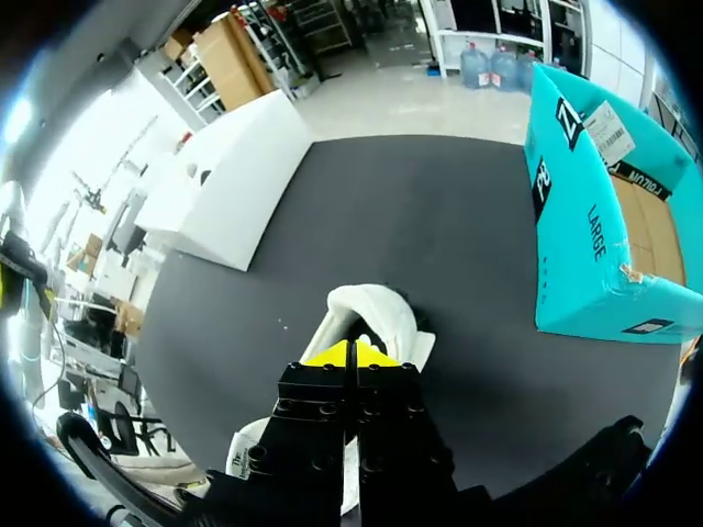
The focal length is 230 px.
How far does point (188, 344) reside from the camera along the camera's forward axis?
335mm

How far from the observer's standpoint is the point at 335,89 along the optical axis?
2342 millimetres

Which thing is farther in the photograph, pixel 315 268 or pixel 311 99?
pixel 311 99

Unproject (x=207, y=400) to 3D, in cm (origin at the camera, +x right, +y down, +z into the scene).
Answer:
(-23.6, 23.1, 27.2)

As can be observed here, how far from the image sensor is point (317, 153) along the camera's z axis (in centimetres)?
42.5

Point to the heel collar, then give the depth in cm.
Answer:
(374, 307), 13.9 cm

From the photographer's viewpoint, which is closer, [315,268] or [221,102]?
[315,268]

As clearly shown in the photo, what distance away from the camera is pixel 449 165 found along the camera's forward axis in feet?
1.00

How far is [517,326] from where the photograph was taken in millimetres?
188

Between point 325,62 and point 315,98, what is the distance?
1.64m

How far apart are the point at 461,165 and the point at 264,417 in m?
0.45

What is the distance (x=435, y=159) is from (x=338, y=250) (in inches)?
8.00

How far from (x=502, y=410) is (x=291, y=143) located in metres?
0.51

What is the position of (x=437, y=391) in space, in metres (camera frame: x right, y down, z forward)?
(0.085, 0.132, 0.192)

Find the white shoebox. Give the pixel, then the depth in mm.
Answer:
(237, 182), 300 mm

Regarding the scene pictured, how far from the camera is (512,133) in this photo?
1.20 meters

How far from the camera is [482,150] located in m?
0.29

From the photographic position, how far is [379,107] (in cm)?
180.7

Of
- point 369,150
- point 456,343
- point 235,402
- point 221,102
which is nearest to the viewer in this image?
point 456,343
